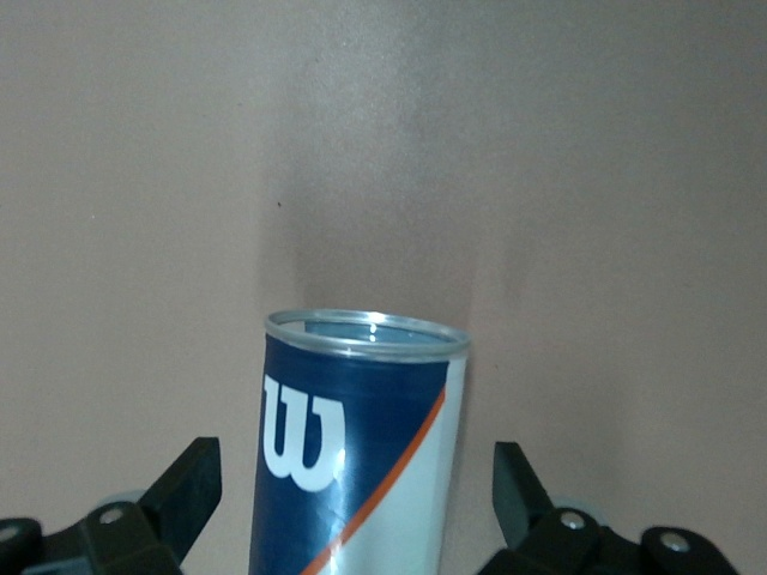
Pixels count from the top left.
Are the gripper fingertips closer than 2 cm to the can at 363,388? no
